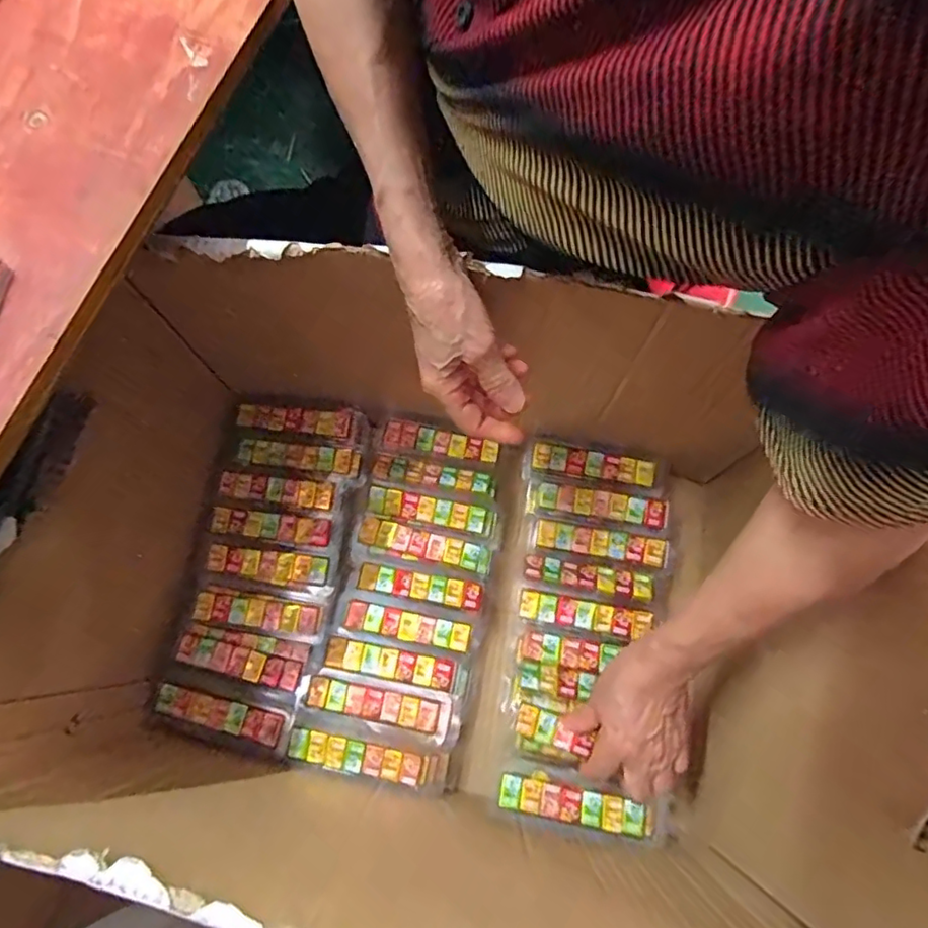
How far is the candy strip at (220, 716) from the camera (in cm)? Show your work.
Endpoints: (156, 695), (283, 733)
True span ≈ 12.1 cm
Span in the image = √((283 - 156)² + (733 - 695)²) = 133 px
Focal length ≈ 580 px
Depth = focal length · true span / span in the image = 580 · 12.1 / 133 = 52.8 cm
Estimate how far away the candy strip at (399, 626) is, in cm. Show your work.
Endpoints: (344, 612), (471, 639)
True span ≈ 12.6 cm
Span in the image = √((471 - 344)² + (639 - 612)²) = 130 px
Depth = focal length · true span / span in the image = 580 · 12.6 / 130 = 56.2 cm
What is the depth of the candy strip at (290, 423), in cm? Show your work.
Endpoints: (236, 412), (358, 425)
True span ≈ 12.8 cm
Span in the image = √((358 - 236)² + (425 - 412)²) = 123 px
Depth = focal length · true span / span in the image = 580 · 12.8 / 123 = 60.4 cm
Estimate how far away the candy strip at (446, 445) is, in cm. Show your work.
Endpoints: (381, 433), (500, 451)
True span ≈ 12.4 cm
Span in the image = √((500 - 381)² + (451 - 433)²) = 120 px
Depth = focal length · true span / span in the image = 580 · 12.4 / 120 = 59.9 cm
